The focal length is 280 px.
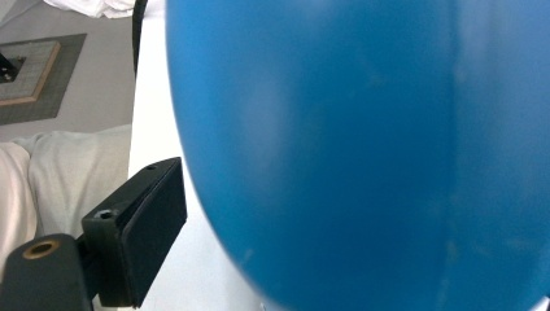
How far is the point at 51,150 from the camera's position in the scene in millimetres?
372

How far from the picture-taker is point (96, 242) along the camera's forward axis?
0.064m

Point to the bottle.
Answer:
[363, 149]

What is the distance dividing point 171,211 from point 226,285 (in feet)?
0.319

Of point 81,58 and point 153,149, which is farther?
point 81,58

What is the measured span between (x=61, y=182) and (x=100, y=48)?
49.92 inches

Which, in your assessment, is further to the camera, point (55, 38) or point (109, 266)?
point (55, 38)

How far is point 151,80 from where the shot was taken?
0.274 metres

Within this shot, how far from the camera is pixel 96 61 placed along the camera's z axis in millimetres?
1290

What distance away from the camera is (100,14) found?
148.0 cm

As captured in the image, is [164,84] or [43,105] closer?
[164,84]

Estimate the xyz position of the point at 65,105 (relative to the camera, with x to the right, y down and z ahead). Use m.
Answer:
(-0.853, -0.201, 1.142)

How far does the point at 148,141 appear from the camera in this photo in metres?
0.232

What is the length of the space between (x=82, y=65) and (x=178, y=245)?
1.444 m

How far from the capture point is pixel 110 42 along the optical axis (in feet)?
4.495

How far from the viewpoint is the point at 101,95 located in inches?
45.75

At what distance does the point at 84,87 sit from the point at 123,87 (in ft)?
0.574

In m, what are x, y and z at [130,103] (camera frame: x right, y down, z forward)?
(-0.578, -0.209, 1.128)
